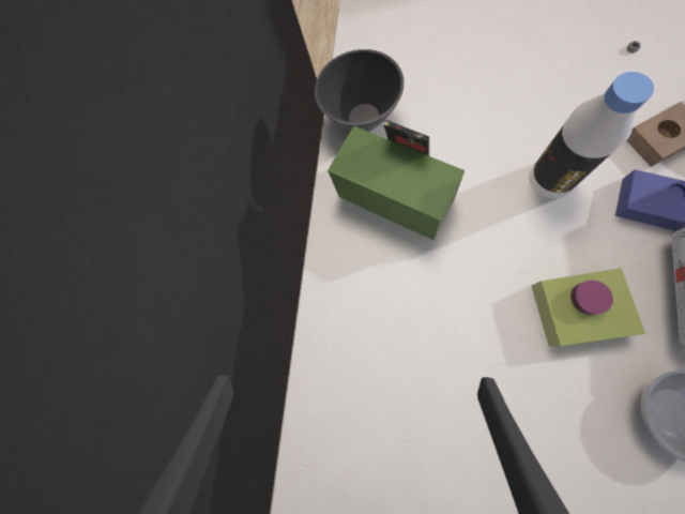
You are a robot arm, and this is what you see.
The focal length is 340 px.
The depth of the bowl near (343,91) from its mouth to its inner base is 5.8 centimetres.
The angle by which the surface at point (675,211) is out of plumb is 90°.
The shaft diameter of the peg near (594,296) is 3.4 centimetres.
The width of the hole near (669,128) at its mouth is 2.5 centimetres.
